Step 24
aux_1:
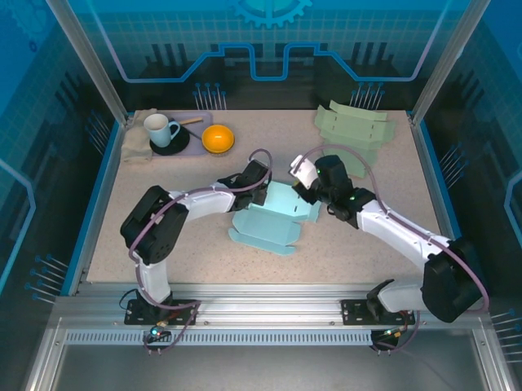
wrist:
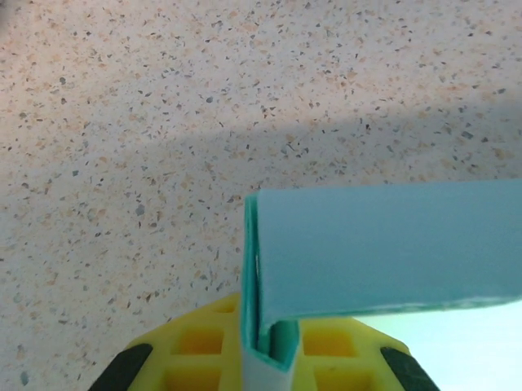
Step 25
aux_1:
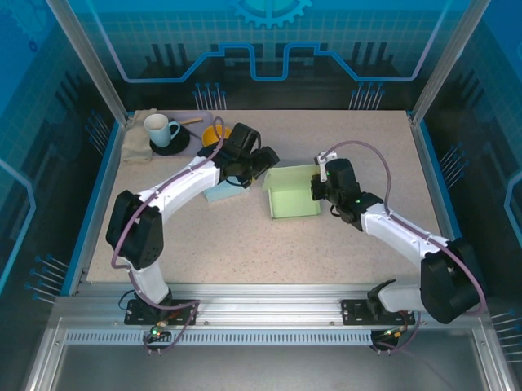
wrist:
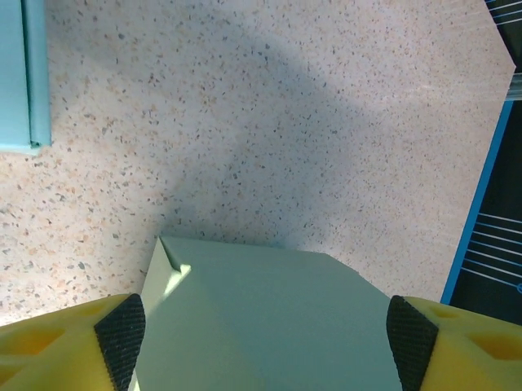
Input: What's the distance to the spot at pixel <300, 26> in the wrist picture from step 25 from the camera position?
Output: Approx. 27 cm.
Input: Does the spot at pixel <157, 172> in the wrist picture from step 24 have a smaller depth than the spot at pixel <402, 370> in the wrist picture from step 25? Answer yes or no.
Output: No.
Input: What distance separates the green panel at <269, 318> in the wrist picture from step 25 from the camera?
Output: Approx. 15 cm.
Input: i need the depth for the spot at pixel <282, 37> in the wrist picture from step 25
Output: Approx. 26 cm.
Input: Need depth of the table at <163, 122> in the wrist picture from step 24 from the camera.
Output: Approx. 16 cm.
